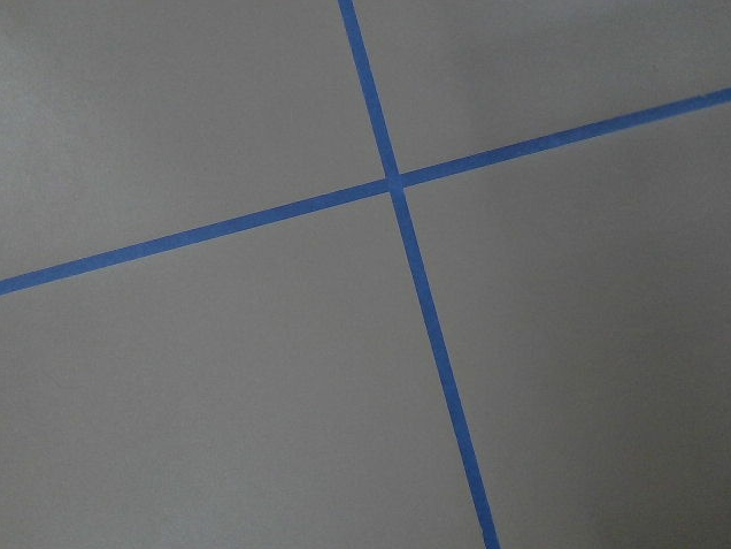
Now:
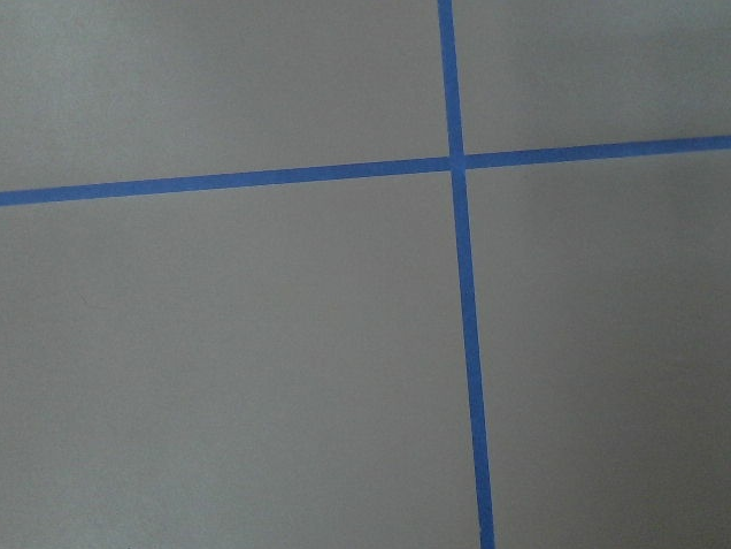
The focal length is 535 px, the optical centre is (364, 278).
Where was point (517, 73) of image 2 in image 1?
[435, 87]
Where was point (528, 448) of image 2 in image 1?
[512, 443]
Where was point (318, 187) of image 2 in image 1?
[265, 230]
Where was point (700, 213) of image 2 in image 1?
[633, 189]
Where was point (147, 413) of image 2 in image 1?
[139, 481]
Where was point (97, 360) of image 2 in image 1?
[80, 439]
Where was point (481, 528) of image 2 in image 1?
[482, 529]
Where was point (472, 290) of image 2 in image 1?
[432, 302]
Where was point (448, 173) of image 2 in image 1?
[387, 194]
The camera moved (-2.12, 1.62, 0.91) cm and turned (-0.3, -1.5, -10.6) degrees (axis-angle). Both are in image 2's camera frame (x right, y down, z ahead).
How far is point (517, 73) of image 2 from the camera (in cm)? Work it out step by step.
In image 1: (435, 87)
Lens distortion: small
Corrected for the turn = (435, 87) rotated by (0.3, 1.5, 10.6) degrees = (484, 101)
Parallax in x = 484 − 517 = -33 px
Pixels from centre = 484 − 364 = 120 px
Depth = (focal length × move right − pixels from centre × move ahead) / parallax = (535 × (-2.12) − 120 × 0.91) / (-33) = (-1134.2 − 109.2) / (-33) = -1243.4 / (-33) = 37.7 cm
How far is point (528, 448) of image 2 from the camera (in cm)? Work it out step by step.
In image 1: (512, 443)
Lens distortion: small
Corrected for the turn = (512, 443) rotated by (0.3, 1.5, 10.6) degrees = (494, 467)
Parallax in x = 494 − 528 = -34 px
Pixels from centre = 494 − 364 = 130 px
Depth = (focal length × move right − pixels from centre × move ahead) / parallax = (535 × (-2.12) − 130 × 0.91) / (-34) = (-1134.2 − 118.3) / (-34) = -1252.5 / (-34) = 36.8 cm
